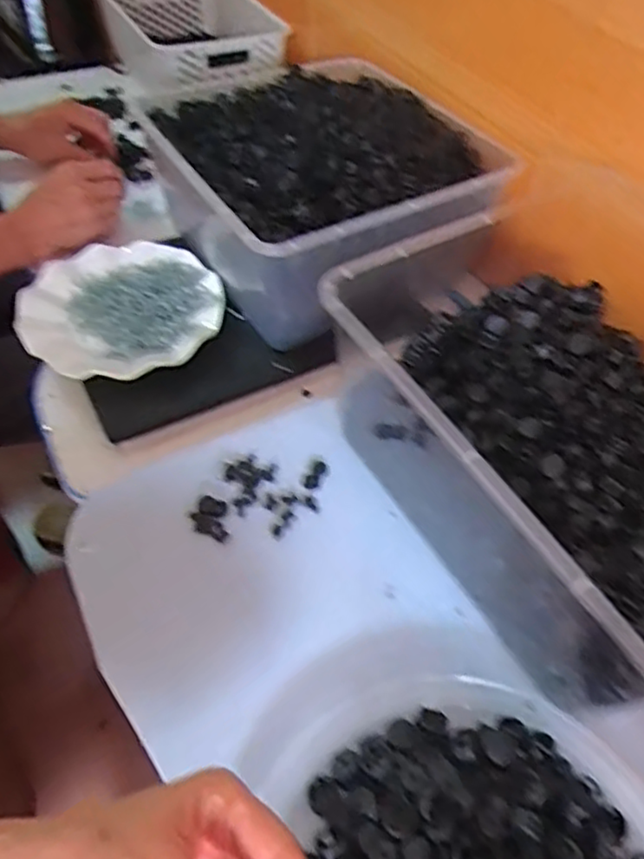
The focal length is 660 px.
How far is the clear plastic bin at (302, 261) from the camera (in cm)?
67.7
